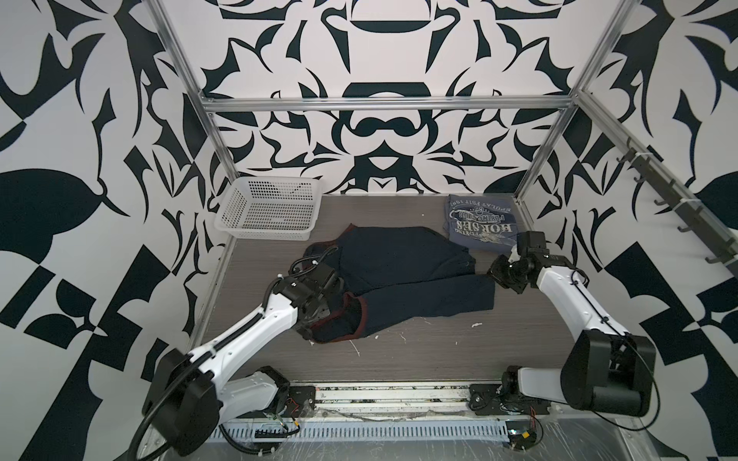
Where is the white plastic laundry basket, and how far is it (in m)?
(261, 207), 1.188 m
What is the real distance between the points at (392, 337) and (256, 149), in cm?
82.9
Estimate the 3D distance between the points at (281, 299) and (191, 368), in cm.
17.5
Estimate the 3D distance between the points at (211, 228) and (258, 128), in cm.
38.9
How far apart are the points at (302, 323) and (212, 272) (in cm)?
51.7
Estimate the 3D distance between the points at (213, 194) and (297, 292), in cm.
68.9
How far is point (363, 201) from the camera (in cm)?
126.4
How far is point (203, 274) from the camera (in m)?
0.993
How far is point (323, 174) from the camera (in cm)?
120.3
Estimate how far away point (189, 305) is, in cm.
91.7
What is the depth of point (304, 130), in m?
1.049
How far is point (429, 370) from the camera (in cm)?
80.7
